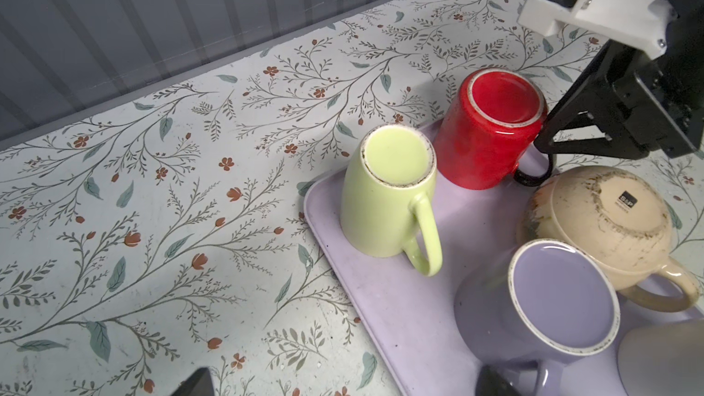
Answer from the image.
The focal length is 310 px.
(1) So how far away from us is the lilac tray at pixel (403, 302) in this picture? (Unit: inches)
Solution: Roughly 11.4 inches.
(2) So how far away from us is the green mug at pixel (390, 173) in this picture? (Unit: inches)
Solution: Roughly 9.0 inches.
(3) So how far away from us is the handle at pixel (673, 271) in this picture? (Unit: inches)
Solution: Roughly 9.0 inches.
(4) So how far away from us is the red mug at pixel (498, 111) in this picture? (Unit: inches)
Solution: Roughly 11.3 inches.
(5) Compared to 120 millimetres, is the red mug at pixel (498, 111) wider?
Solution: no
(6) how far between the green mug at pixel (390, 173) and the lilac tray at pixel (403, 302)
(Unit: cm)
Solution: Around 12.3 centimetres, point to point.
